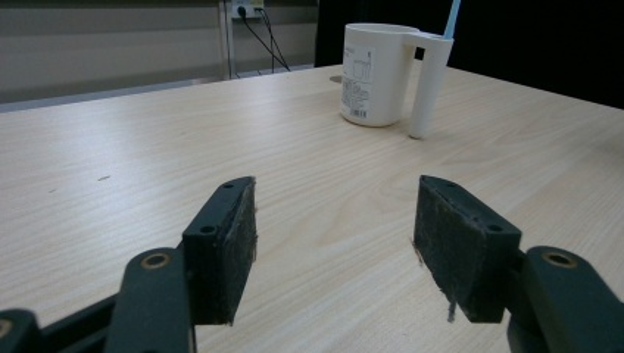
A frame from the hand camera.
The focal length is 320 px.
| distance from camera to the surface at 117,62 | 132.1 cm |
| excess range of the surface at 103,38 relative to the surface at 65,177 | 101.3 cm |
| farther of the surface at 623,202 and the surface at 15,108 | The surface at 15,108 |
